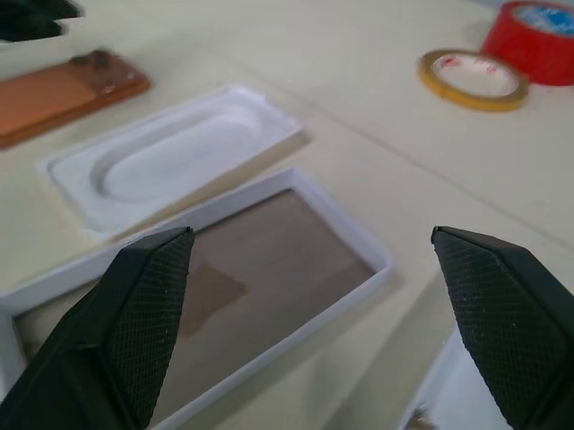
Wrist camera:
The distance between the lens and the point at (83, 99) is two hundred ninety-seven millimetres.
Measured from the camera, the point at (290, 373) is one hundred seventy-nine millimetres away.
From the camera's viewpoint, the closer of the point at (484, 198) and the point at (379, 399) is the point at (379, 399).
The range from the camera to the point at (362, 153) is two hundred ninety-two millimetres.
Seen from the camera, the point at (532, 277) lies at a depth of sixty-seven millimetres.
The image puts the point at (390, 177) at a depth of two hundred seventy-four millimetres.
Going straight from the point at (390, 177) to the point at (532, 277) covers two hundred fifteen millimetres.
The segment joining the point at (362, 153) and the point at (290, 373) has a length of one hundred eighty-four millimetres.
